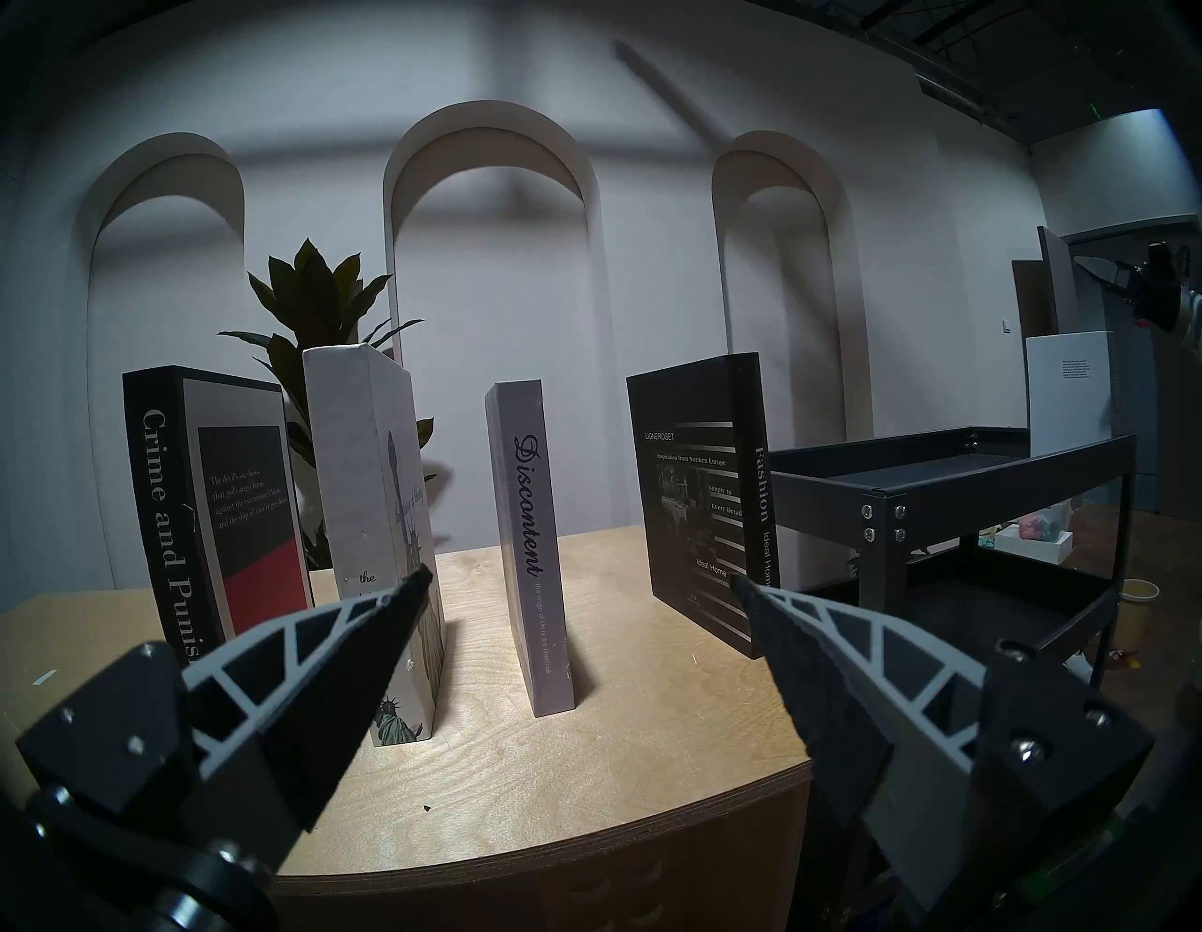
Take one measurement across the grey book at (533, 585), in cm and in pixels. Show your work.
True span ≈ 23.8 cm
Edges: (511, 382), (547, 714)
Span in the image = √((547 − 511)² + (714 − 382)²) = 334 px
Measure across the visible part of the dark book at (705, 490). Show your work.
True span ≈ 24.7 cm
Edges: (692, 363), (721, 639)
Span in the image = √((721 − 692)² + (639 − 363)²) = 278 px
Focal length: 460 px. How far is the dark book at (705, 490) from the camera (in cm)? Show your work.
Depth = focal length × true span ÷ span in the image = 460 × 24.7 ÷ 278 = 40.9 cm
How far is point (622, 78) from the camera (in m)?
1.68
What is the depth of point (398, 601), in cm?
9.7
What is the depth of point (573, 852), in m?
0.21
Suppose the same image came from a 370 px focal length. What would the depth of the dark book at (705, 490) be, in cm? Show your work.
Depth = focal length × true span ÷ span in the image = 370 × 24.7 ÷ 278 = 32.9 cm
